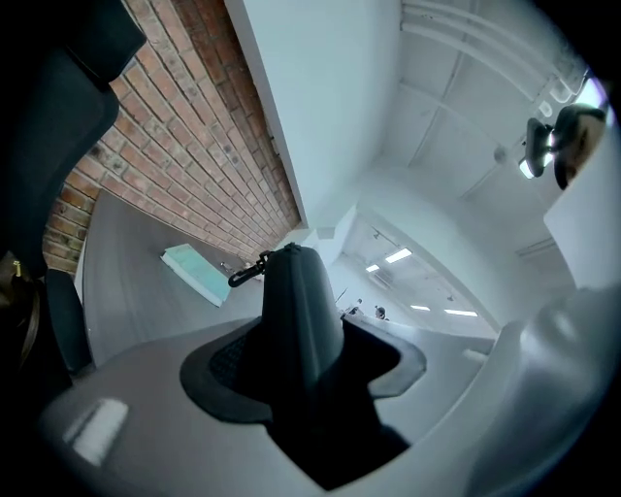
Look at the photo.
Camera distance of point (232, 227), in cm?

89.5cm

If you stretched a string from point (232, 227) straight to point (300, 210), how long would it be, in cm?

64.4cm

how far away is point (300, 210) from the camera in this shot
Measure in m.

1.329m

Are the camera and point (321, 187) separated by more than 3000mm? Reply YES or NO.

NO

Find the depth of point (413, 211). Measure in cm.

163.2cm

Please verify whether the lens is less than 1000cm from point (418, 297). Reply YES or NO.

YES

